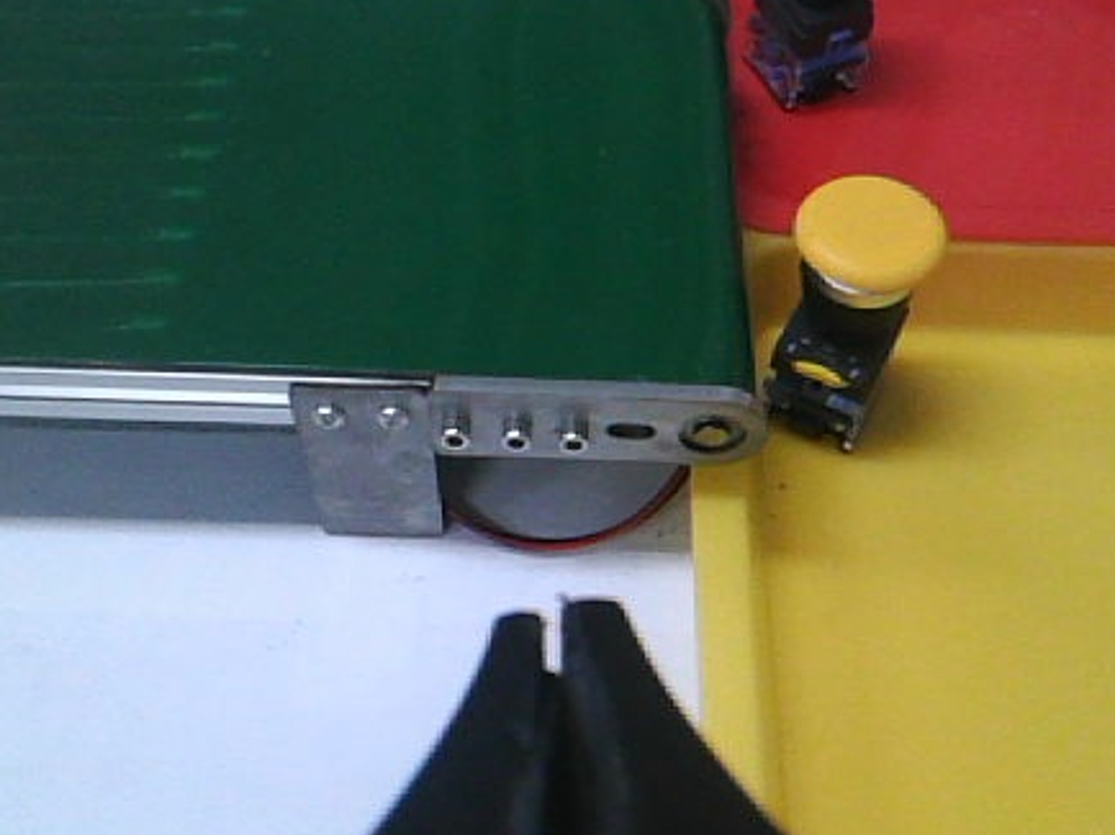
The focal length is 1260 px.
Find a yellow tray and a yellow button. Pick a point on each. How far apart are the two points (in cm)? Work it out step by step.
Yellow tray: at (1044, 646), depth ≈ 33.4 cm
Yellow button: at (872, 235), depth ≈ 31.7 cm
Offset in the image plane ≈ 11.7 cm
Depth offset = 33.4 - 31.7 = 1.7 cm
Total distance = √(offset in the image plane² + depth offset²) = √(11.7² + 1.7²) = 11.8 cm
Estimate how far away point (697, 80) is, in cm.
36.4
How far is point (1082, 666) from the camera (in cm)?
33.1
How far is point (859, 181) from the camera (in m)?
0.33
